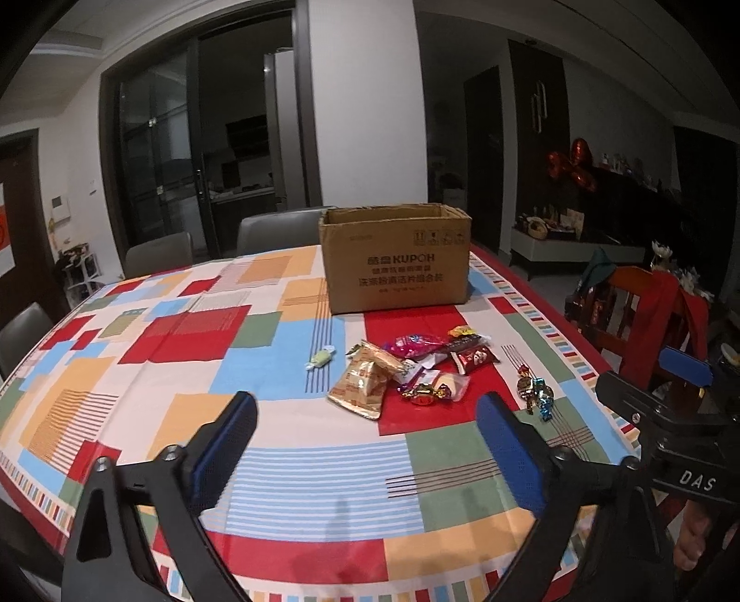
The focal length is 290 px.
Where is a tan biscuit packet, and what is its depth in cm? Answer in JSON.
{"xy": [358, 391], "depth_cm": 29.2}
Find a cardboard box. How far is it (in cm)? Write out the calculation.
Pixel: (399, 255)
Edges: (324, 262), (468, 251)
Size in the image = √((468 - 324)² + (262 - 251)²) = 144 px
Physical size ≈ 22.6 cm
Distance from the camera = focal length × physical size / size in the image = 290 × 22.6 / 144 = 45.5 cm
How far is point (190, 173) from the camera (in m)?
1.38
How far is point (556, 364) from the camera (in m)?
0.32
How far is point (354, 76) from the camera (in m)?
1.12
